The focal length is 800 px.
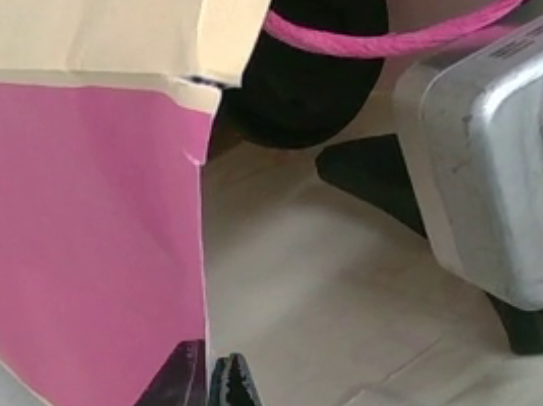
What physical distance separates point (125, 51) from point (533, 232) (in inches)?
2.68

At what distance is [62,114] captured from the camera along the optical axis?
124 millimetres

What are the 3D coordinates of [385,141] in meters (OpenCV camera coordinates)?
(0.040, -0.021, 0.285)

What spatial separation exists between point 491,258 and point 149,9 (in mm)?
66

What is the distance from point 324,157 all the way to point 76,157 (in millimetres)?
172

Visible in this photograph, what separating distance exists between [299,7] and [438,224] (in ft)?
0.45

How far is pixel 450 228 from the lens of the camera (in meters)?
0.14

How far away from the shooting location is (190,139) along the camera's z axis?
0.11 metres

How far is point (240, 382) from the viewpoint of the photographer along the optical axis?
120 mm

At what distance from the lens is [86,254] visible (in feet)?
0.46

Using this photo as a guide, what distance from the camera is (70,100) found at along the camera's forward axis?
12.0 cm

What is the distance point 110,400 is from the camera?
0.16m

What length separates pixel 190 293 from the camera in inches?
4.87

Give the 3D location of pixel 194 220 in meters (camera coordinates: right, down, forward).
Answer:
(-0.011, 0.003, 0.113)

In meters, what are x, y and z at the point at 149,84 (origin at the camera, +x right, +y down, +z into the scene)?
(-0.016, -0.016, 0.108)

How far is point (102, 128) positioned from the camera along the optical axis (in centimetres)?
11.9
